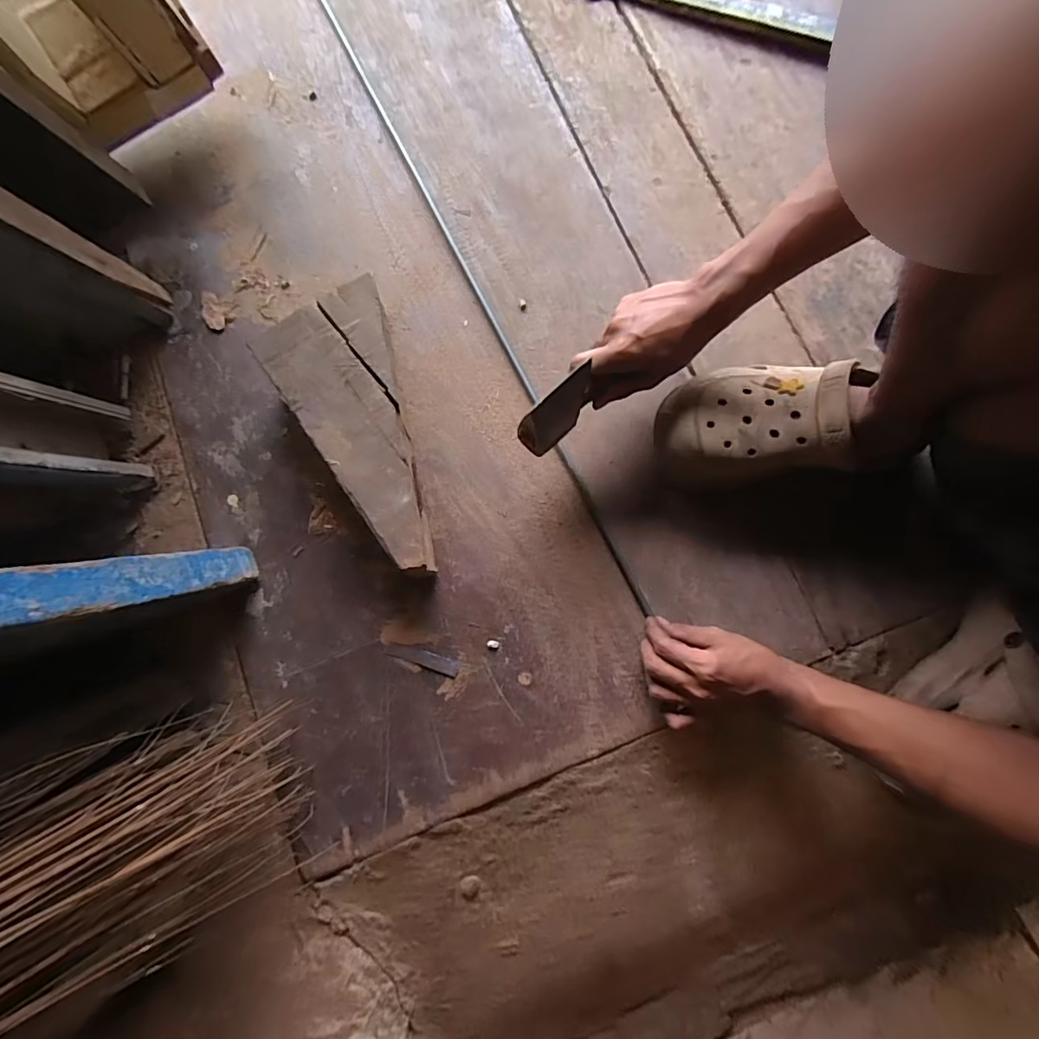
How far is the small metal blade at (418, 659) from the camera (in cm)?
49.9
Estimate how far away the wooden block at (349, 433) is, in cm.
50.5
